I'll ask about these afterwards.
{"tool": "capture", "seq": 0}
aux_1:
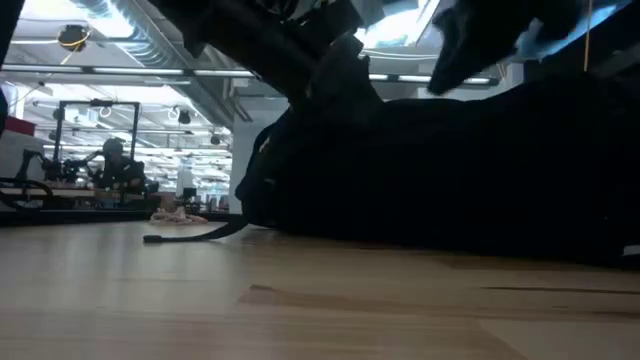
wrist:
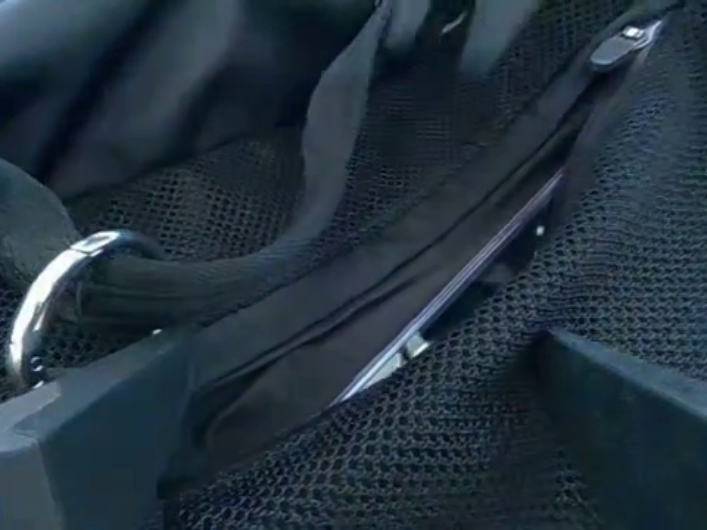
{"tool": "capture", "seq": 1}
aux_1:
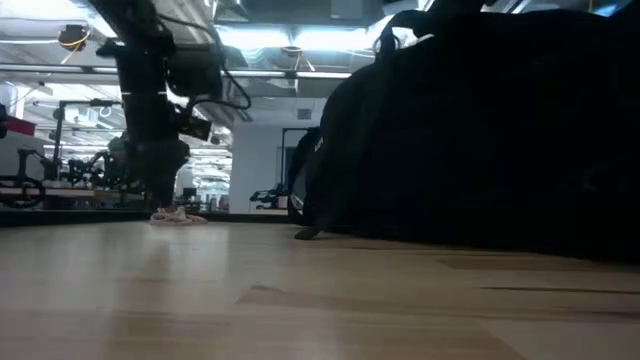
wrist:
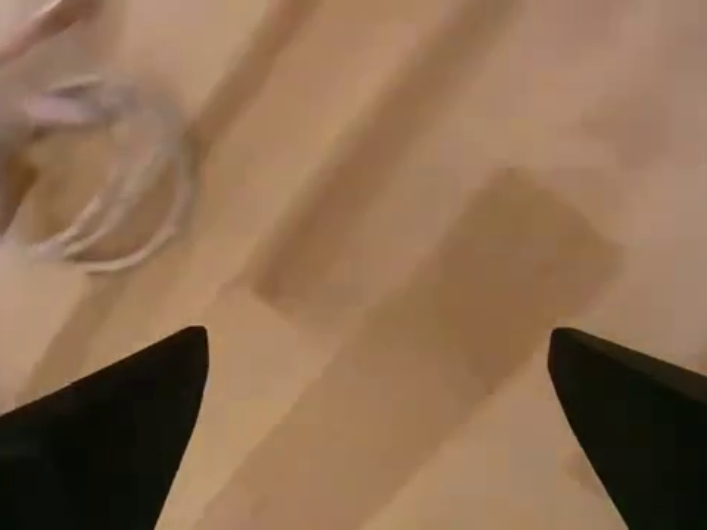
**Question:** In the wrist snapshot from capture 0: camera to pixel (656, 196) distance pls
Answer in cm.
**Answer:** roughly 12.7 cm

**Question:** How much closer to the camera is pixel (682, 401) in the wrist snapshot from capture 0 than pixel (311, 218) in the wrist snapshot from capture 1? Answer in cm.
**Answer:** 8.2 cm

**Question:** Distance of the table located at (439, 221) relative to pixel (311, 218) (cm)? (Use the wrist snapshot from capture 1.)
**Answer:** roughly 4.1 cm

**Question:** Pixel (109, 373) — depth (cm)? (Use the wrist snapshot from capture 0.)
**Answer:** roughly 7.6 cm

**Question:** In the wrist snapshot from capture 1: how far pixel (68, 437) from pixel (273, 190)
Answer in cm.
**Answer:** roughly 10.9 cm

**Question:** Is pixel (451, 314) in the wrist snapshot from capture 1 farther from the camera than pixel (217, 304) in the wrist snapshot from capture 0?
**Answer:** yes

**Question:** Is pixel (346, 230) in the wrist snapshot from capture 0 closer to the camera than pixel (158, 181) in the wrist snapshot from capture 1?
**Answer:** yes

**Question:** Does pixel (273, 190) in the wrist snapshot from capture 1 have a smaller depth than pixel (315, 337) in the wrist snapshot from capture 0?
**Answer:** no

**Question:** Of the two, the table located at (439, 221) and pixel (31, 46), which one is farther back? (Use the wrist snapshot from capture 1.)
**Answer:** pixel (31, 46)

